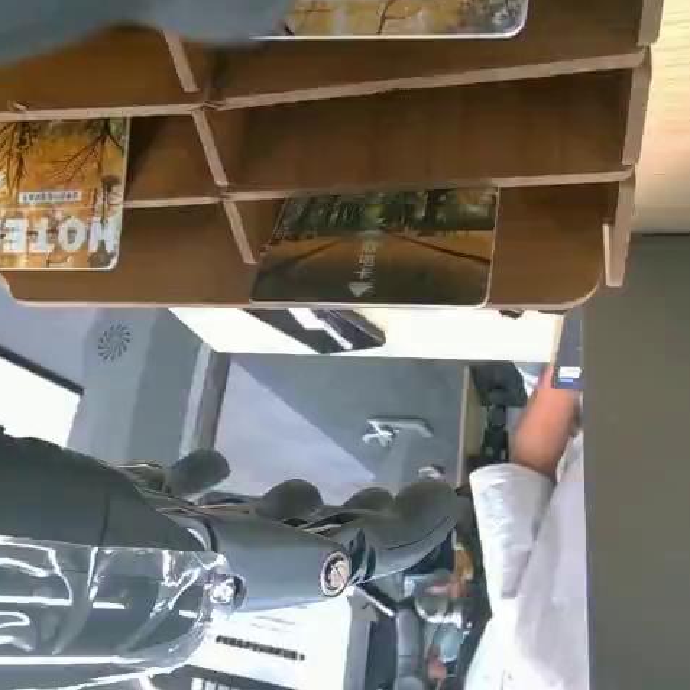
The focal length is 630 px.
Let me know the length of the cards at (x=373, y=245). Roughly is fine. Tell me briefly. At full length, the cards at (x=373, y=245) measures close to 2 in.
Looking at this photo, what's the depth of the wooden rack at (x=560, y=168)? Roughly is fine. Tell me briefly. From the viewpoint of this photo, the wooden rack at (x=560, y=168) is 5 in away.
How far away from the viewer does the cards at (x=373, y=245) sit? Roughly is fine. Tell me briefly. Measured from the camera, the cards at (x=373, y=245) is 6 in away.
